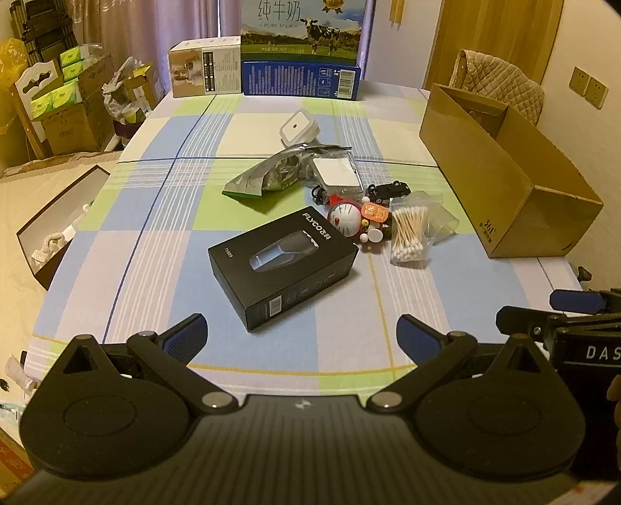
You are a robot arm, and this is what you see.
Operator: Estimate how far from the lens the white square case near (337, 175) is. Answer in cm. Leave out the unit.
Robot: 39
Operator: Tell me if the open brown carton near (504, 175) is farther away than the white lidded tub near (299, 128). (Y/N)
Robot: N
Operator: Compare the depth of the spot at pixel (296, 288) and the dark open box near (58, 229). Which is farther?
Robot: dark open box near (58, 229)
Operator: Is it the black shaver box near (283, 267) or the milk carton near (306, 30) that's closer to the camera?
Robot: black shaver box
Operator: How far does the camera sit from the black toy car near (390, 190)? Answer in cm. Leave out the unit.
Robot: 40
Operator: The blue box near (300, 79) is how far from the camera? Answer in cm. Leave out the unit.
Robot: 62
